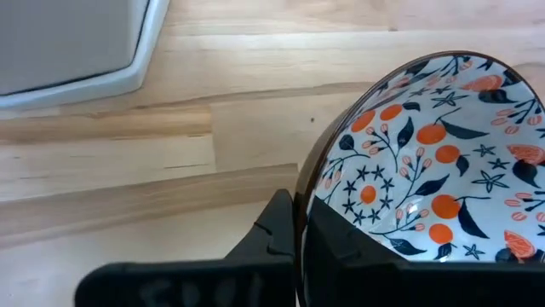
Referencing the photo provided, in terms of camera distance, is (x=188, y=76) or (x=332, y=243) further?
(x=188, y=76)

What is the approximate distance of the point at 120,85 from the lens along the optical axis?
0.155 meters

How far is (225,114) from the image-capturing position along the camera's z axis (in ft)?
0.621

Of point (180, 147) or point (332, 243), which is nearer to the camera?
point (332, 243)

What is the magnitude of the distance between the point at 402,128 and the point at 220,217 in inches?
4.89

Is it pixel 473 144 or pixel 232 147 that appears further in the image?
pixel 232 147

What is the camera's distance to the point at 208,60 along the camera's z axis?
7.45 inches

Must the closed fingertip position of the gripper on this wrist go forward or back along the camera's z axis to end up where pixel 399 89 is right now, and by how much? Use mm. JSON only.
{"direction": "forward", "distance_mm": 23}

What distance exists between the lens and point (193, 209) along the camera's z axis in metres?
0.180

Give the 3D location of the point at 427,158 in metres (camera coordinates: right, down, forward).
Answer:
(0.086, 0.001, 0.155)

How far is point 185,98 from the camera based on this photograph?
0.184m

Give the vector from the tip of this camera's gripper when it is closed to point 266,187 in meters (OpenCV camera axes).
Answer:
(-0.016, 0.002, 0.083)

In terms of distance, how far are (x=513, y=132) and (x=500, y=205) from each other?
0.039 metres

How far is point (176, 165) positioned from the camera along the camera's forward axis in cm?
18.0

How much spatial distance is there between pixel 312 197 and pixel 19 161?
0.573ft

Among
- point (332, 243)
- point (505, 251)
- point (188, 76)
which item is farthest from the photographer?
point (188, 76)

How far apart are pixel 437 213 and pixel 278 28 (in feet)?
0.532

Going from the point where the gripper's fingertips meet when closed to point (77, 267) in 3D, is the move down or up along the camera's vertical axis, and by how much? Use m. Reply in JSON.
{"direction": "down", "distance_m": 0.047}

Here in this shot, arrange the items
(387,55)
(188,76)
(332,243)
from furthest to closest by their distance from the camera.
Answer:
1. (387,55)
2. (188,76)
3. (332,243)

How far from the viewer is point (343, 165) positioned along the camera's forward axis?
0.142 metres

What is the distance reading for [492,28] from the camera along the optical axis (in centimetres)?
25.1

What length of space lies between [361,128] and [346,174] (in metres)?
0.025

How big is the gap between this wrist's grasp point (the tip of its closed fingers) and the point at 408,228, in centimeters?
8.3

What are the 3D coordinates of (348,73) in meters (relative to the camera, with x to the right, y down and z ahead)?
(0.057, -0.064, 0.214)

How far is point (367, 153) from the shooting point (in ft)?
0.483

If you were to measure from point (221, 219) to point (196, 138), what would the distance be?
0.185 feet

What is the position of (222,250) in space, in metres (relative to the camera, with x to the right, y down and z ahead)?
(-0.035, 0.062, 0.183)
